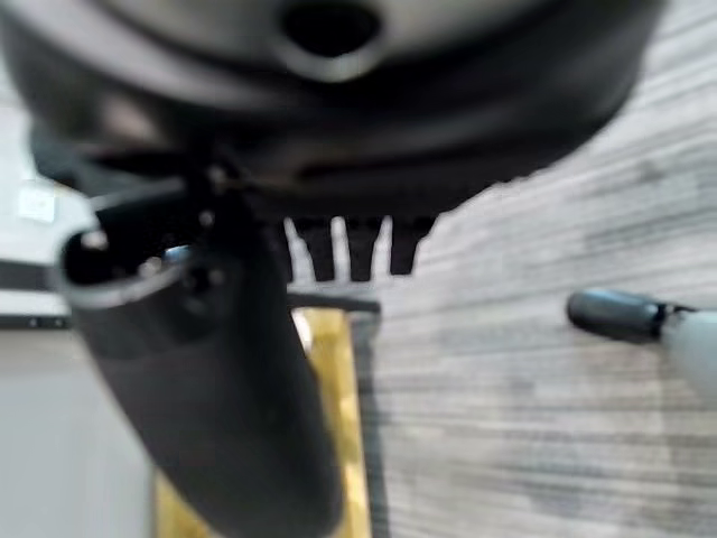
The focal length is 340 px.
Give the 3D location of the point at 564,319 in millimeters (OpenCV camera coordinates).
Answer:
(338, 67, 552)

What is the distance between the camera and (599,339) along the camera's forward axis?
20.64 inches

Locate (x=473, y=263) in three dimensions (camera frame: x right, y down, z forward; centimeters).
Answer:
(22.0, -2.9, 64.1)

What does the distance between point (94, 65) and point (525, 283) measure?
639 millimetres

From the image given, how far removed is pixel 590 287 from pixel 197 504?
24.28 inches

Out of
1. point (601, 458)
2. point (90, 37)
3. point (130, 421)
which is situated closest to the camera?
point (90, 37)

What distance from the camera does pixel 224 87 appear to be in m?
0.04

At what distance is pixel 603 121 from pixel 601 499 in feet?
2.22

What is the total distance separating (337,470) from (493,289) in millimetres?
590

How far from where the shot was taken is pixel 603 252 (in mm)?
529

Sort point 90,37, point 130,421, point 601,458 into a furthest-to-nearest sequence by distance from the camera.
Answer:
point 601,458, point 130,421, point 90,37

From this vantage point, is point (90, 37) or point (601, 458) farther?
point (601, 458)

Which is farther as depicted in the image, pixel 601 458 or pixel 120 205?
pixel 601 458

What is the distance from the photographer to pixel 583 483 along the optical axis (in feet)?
1.73

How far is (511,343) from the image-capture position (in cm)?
59.6

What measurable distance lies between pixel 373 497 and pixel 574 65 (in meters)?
0.84

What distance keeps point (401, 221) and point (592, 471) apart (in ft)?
2.08

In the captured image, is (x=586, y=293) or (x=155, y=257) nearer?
(x=155, y=257)

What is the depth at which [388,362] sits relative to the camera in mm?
728

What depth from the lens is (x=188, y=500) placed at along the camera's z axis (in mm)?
70

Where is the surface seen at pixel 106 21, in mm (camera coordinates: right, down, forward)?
(-27, -27, 36)

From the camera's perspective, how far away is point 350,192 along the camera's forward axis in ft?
0.20

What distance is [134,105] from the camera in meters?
0.04
